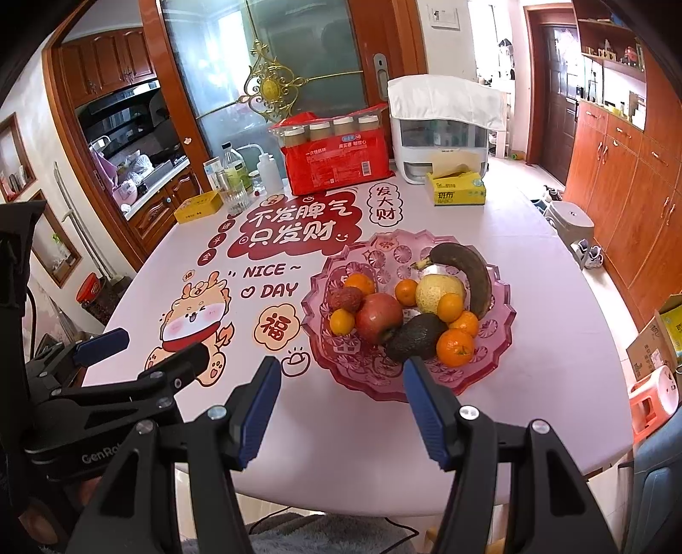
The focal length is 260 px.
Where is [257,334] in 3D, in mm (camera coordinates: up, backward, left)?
(-67, -410, 139)

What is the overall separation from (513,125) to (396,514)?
3663mm

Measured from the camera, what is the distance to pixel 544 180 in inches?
77.77

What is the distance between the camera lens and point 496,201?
549 millimetres

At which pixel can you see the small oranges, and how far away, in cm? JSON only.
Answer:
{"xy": [456, 347], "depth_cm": 26.2}

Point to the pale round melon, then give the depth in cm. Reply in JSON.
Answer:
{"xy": [437, 291], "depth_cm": 31.2}

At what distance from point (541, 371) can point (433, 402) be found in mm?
326

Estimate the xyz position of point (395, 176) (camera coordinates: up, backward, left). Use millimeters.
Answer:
(345, -702, -158)

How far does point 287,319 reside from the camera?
41.9cm

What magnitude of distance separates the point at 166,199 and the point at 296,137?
4.846ft

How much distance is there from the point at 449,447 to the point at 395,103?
63.7 centimetres

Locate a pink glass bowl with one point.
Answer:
(498, 341)

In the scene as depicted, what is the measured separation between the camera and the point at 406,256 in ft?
1.345

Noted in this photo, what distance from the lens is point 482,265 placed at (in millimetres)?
315

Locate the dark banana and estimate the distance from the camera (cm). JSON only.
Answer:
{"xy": [473, 277], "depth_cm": 31.9}

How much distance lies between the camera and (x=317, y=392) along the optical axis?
330 mm

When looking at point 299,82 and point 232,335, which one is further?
point 299,82

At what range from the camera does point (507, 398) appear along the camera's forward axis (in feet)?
0.882

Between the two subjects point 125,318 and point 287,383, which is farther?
point 125,318

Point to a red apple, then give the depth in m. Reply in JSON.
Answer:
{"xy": [379, 317], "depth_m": 0.318}

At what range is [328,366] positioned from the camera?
0.277 metres

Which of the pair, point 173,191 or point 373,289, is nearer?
point 373,289

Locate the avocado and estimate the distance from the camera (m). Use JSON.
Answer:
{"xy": [416, 337], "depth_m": 0.299}
